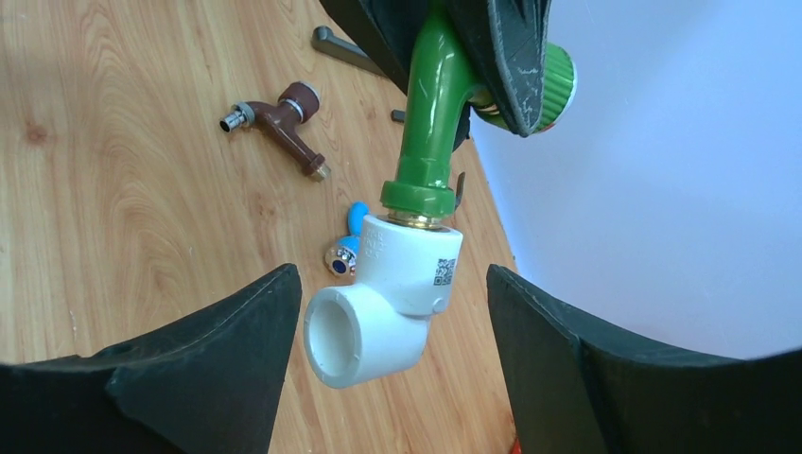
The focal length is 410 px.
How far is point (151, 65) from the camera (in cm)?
34.9
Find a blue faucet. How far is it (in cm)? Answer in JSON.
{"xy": [346, 248], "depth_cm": 39.4}
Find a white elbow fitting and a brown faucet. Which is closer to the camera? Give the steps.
White elbow fitting: at (386, 301), depth ≈ 13.6 cm
Brown faucet: at (284, 116), depth ≈ 40.3 cm
Comparison: 13.6 < 40.3
Answer: white elbow fitting
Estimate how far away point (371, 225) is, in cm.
13.6
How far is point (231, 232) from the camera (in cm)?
35.3
